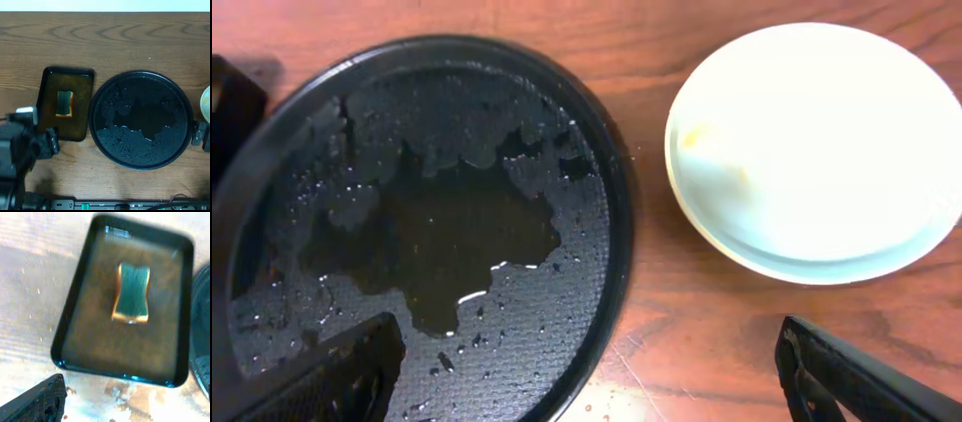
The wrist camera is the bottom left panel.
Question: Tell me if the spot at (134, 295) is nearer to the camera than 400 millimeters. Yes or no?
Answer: Yes

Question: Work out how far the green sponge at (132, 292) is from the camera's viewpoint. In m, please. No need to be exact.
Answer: 0.29 meters

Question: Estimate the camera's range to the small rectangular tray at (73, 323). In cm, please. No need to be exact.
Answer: 30 centimeters

